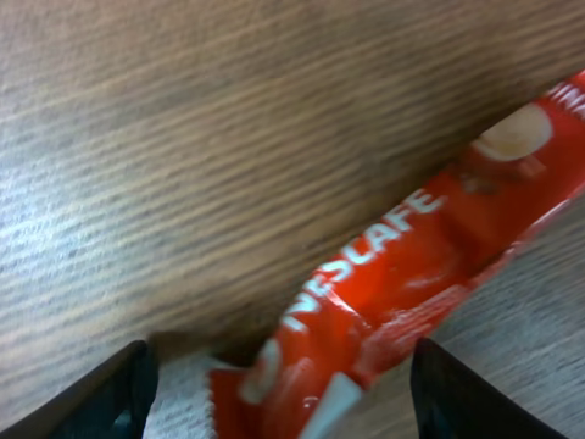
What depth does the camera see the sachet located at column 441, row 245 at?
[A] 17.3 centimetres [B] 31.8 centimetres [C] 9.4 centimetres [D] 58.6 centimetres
C
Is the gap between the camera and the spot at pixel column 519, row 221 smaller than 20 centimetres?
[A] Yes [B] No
A
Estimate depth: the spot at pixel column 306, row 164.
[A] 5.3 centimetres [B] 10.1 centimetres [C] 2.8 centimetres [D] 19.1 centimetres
B
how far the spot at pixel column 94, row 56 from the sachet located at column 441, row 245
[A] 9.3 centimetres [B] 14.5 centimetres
A
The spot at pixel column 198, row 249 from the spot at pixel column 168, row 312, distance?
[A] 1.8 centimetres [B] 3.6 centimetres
A
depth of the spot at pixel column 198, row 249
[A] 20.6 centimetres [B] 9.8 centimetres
B
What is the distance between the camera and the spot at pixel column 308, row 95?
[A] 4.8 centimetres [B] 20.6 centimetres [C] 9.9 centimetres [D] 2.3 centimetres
C
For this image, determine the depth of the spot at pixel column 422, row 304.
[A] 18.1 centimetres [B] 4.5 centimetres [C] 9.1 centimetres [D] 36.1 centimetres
C
